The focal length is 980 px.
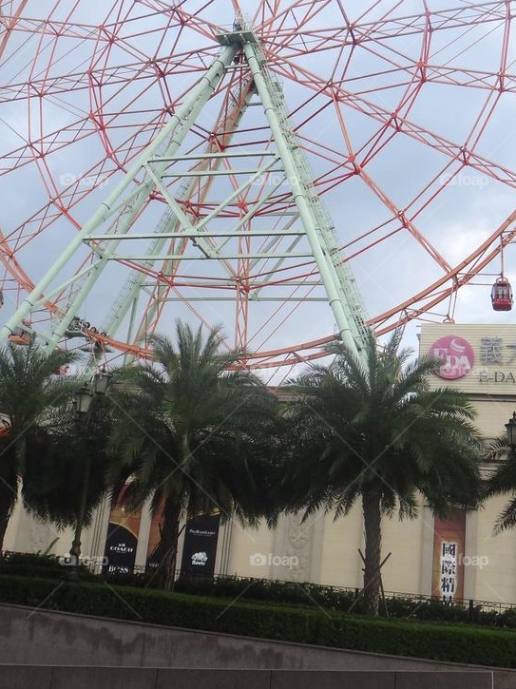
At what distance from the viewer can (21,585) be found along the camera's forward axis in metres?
21.7

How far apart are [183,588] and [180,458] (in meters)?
4.32

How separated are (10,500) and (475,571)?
15.5m

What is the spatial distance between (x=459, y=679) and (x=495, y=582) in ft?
58.5

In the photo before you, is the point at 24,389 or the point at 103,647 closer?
the point at 103,647

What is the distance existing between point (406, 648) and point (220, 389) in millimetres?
7361

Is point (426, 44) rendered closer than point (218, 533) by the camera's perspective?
Yes

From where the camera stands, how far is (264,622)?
18.6 meters

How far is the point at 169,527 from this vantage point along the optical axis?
904 inches

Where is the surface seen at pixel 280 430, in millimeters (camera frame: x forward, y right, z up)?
(22118, 513, -1944)

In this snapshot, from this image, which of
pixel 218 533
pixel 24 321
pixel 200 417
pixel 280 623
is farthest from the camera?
pixel 218 533

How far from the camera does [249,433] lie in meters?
22.3

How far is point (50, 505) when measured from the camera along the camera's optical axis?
2512 cm

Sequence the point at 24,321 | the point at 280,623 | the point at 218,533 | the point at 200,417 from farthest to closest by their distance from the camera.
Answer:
the point at 218,533, the point at 24,321, the point at 200,417, the point at 280,623

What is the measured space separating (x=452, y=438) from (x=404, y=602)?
4.60m

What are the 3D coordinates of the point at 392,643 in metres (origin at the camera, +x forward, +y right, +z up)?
(17.69, 2.41, -5.35)

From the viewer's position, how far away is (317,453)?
21.1 m

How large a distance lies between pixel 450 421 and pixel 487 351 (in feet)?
69.4

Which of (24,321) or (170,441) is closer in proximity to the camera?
(170,441)

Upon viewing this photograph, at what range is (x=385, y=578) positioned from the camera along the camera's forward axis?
107ft

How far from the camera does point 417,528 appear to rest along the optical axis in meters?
32.6

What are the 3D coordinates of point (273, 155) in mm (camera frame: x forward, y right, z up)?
(26729, 417, 5193)

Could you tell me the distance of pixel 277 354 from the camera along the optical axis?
86.5 ft
